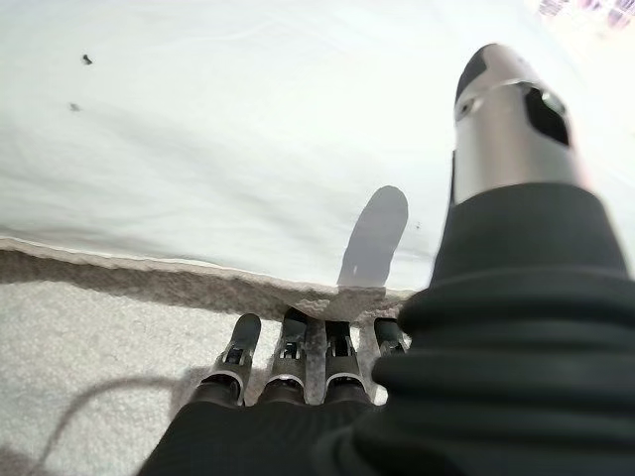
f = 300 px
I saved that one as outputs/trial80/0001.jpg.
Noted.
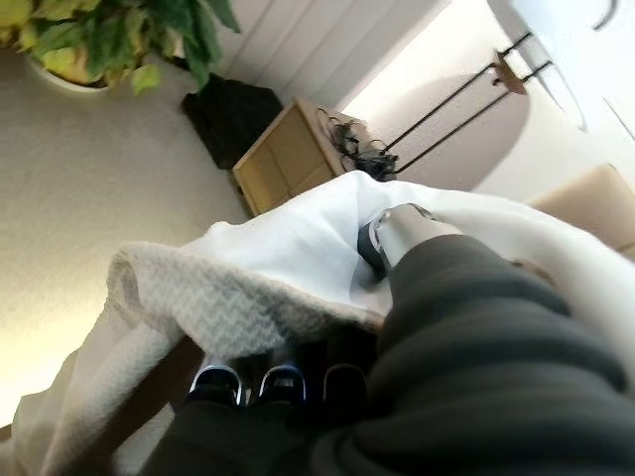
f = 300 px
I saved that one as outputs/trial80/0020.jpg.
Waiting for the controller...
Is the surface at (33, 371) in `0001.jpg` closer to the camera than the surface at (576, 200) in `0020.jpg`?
Yep

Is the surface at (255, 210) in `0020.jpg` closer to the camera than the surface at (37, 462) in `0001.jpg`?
Nope

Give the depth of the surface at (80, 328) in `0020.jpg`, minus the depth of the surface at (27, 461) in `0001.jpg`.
15.8 in

